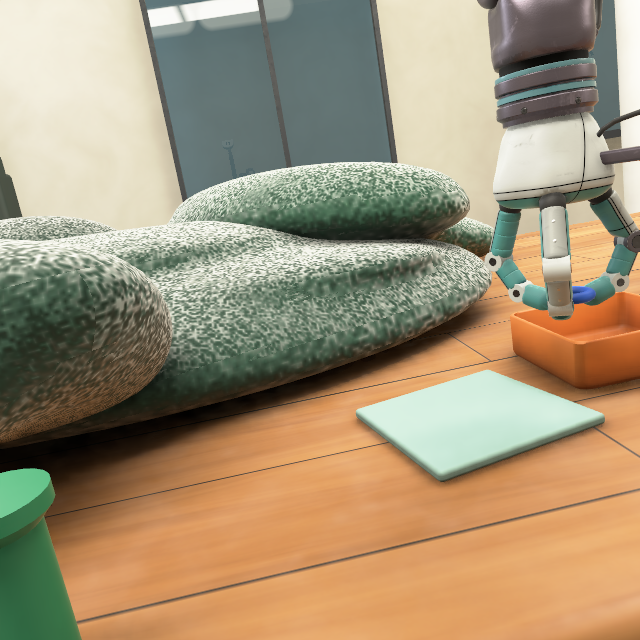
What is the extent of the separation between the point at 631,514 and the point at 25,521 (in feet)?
0.911

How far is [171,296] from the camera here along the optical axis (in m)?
0.574

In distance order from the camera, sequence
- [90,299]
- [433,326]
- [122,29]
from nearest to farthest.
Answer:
1. [90,299]
2. [433,326]
3. [122,29]

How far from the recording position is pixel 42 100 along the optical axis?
11.203ft

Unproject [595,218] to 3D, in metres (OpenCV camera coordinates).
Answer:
(1.912, -0.704, 4.025)

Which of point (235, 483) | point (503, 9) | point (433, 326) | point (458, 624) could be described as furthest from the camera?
point (433, 326)

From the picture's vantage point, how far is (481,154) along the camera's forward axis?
12.559ft

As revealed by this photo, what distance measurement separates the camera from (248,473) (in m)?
0.408

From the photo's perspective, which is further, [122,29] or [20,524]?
[122,29]

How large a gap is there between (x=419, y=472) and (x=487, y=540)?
81 millimetres

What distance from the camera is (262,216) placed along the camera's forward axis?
741mm

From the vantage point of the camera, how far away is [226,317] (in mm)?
543

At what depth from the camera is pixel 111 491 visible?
0.417 metres

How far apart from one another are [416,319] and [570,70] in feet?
0.988

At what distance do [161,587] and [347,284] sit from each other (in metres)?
0.360

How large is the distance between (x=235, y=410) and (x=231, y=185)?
400mm

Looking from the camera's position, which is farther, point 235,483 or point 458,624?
point 235,483

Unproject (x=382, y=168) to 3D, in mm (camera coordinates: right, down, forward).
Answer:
(80, -195, 745)

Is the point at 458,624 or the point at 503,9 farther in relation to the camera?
the point at 503,9

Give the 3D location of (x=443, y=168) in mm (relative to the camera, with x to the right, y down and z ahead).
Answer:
(812, -996, 3813)

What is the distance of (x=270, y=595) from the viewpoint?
11.03 inches

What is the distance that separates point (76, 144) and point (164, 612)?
3.694 meters

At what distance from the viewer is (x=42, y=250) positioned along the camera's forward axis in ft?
1.075
